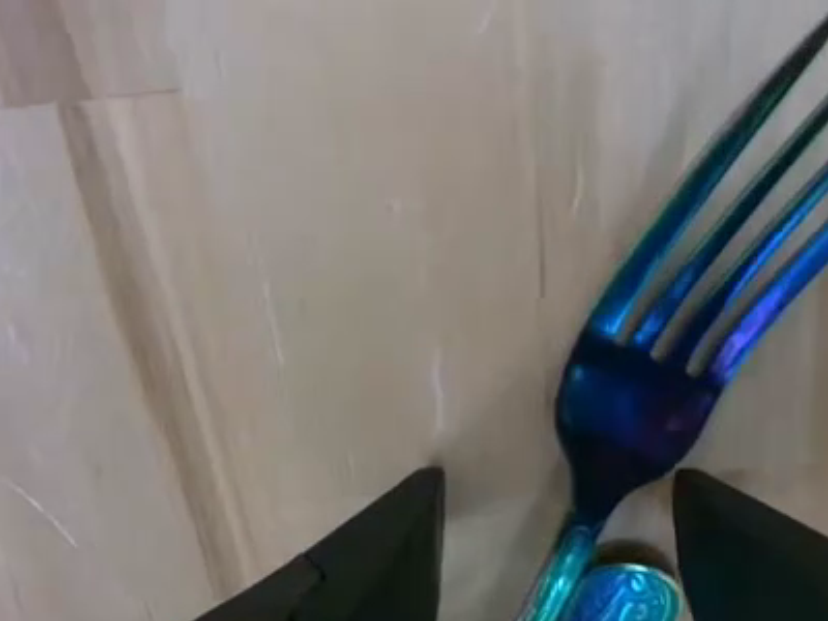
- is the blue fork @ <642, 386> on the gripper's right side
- yes
